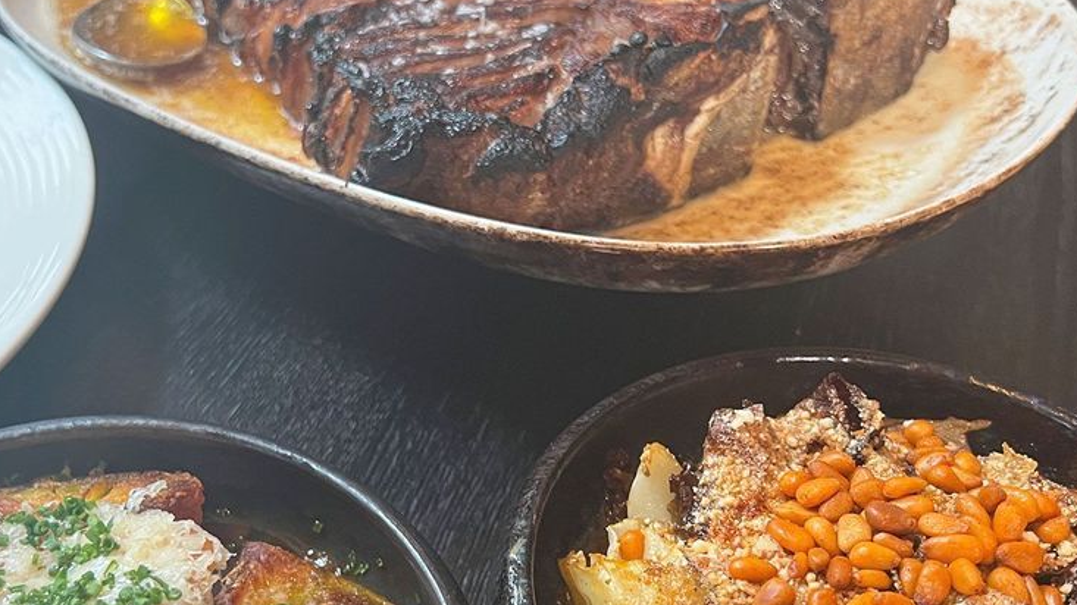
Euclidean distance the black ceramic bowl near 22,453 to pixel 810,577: 16.1 cm.
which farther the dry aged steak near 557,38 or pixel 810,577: The dry aged steak near 557,38.
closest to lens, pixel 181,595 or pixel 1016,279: Pixel 181,595.
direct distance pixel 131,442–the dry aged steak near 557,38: 18.1 cm.
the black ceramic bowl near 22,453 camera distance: 28.2 cm.
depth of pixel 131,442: 28.4 cm.
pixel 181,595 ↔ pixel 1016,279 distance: 27.8 cm.
